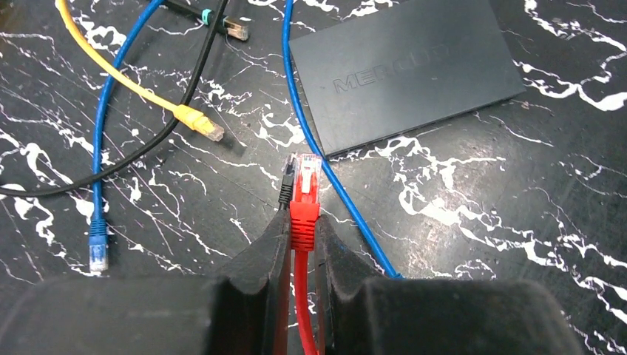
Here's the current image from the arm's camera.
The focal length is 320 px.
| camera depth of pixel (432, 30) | 25 cm |
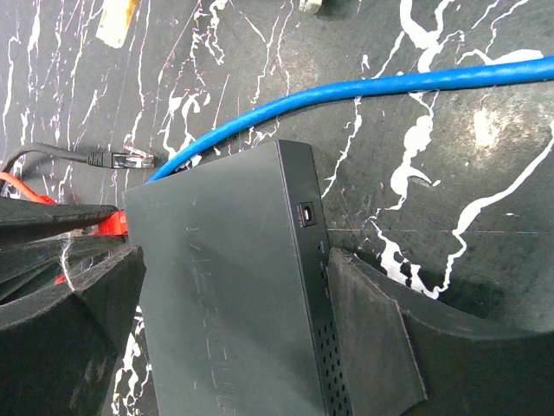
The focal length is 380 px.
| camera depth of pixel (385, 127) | 14 cm |
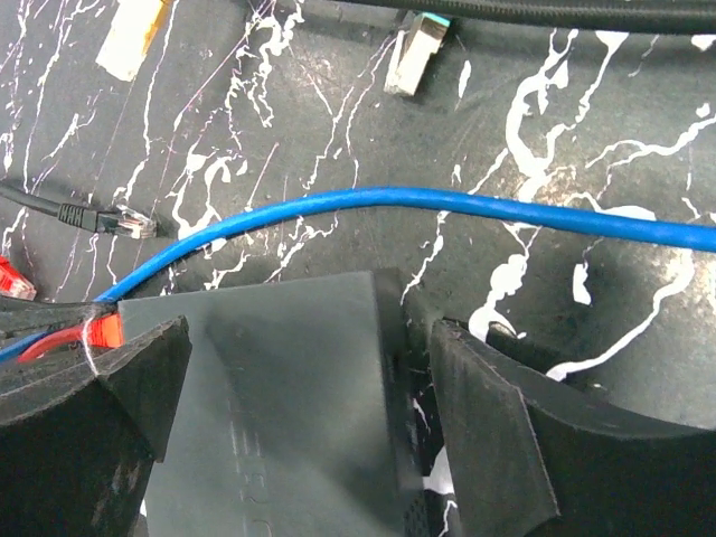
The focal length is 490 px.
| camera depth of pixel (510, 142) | 14 cm |
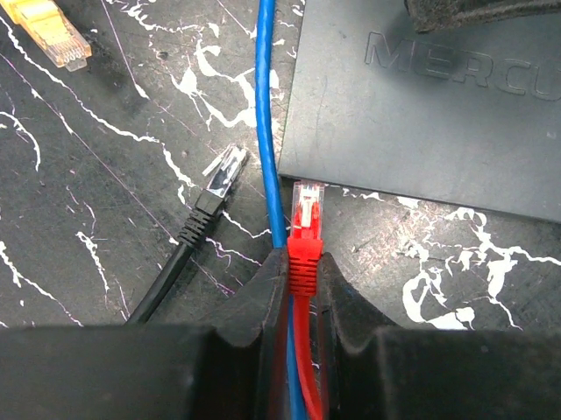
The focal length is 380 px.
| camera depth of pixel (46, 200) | 16 cm |
